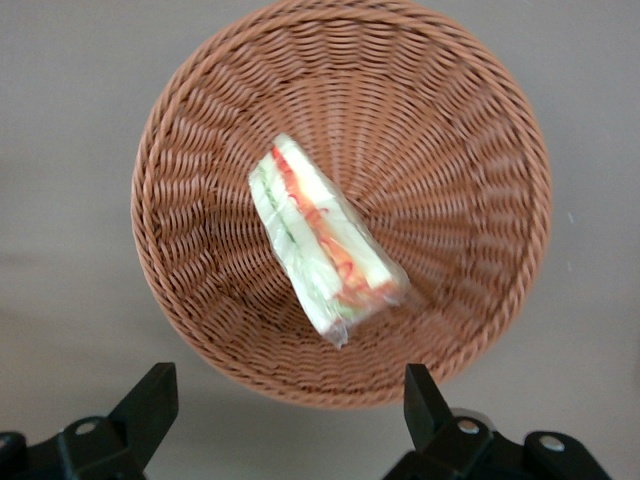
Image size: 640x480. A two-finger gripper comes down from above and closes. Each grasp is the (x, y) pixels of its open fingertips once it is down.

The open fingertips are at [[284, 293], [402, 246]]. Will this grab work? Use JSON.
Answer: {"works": true}

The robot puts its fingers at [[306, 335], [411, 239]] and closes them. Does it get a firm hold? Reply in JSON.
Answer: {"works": true}

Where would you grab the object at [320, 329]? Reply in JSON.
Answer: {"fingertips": [[283, 291], [375, 218]]}

